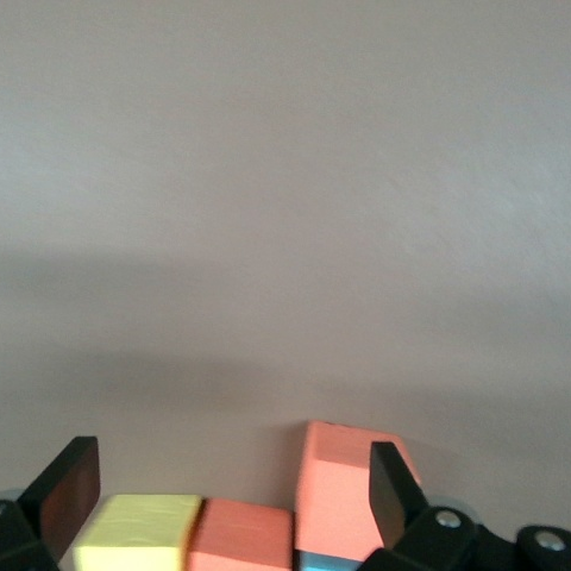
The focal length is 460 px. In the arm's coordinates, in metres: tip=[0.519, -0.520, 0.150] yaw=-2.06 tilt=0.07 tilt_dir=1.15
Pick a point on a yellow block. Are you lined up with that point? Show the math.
Yellow block: at (140, 532)
Where the gripper would land: (265, 358)
Gap right in the picture ≈ -0.080 m
Gap up in the picture ≈ -0.105 m
Picture right, in the arm's axes = (cos(yaw), sin(yaw)) = (cos(-2.06), sin(-2.06)) = (-0.470, -0.883)
Picture up, in the arm's axes = (-sin(yaw), cos(yaw)) = (0.883, -0.470)
Move = gap right × picture right + gap up × picture up = -0.080 × (-0.470, -0.883) + (-0.105) × (0.883, -0.470) = (-0.055, 0.120) m
Goal = tip + move = (0.519, -0.520) + (-0.055, 0.120) = (0.464, -0.400) m
Length of the move = √((-0.055)² + 0.120²) = 0.132 m
Lined up (within 0.02 m)? 0.132 ≥ 0.02, so no
